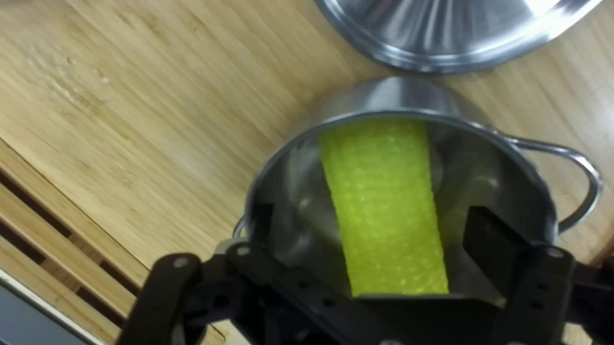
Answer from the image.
In camera coordinates, the surface at (590, 110) has a depth of 0.15 meters.
Comparing how far the surface at (593, 106) and the surface at (358, 298) are from the camera, the farther is the surface at (593, 106).
The z-distance from the camera to the surface at (108, 270) is 0.28 meters.
